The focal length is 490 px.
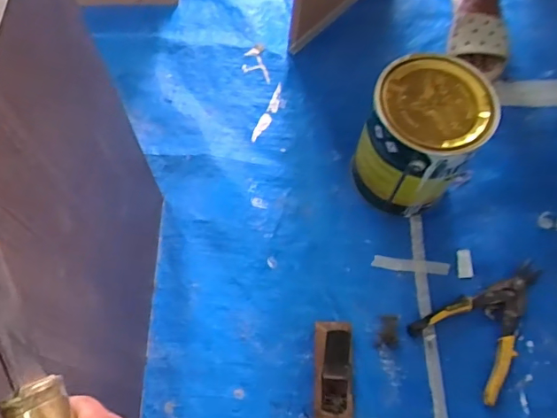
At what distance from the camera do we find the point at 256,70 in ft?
3.00

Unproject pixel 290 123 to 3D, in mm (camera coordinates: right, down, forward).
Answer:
(20, -151, 873)

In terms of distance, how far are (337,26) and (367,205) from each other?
0.38 metres

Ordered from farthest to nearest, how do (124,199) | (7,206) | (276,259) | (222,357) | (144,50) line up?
1. (144,50)
2. (276,259)
3. (222,357)
4. (124,199)
5. (7,206)

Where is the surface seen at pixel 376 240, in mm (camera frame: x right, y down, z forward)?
(154, 49, 776)

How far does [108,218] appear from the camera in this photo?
20.65 inches

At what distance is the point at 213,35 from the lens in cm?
93.5

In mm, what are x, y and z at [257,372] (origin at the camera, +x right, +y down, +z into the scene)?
(-30, 230, 696)

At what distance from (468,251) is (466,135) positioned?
0.23 meters

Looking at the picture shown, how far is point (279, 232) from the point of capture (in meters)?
0.79

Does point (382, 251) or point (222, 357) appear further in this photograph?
point (382, 251)

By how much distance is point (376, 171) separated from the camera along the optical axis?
745 mm

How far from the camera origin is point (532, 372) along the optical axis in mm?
697

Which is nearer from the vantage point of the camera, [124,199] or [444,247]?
[124,199]

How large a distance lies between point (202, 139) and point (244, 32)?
0.814 ft

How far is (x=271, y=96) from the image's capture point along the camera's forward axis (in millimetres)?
895

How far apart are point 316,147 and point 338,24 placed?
10.84 inches

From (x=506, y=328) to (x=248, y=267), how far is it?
391 millimetres

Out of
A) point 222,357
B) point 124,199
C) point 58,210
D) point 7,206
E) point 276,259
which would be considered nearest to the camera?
point 7,206

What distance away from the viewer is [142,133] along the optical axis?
0.84 meters

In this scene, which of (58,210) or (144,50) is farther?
(144,50)

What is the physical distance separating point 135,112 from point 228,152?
18.4cm

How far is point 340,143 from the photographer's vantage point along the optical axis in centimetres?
84.9
